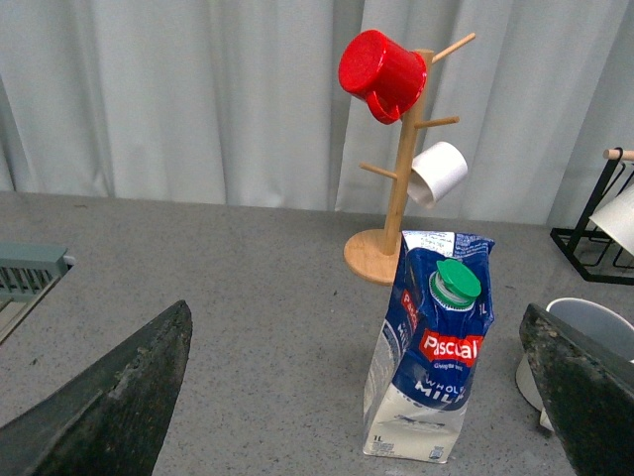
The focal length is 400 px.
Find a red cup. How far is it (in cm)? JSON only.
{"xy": [381, 60], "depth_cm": 38.2}
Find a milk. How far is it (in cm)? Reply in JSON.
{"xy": [425, 347], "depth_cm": 25.1}
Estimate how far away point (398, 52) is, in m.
0.396
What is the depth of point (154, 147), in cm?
65.4
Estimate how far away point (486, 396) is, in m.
0.405
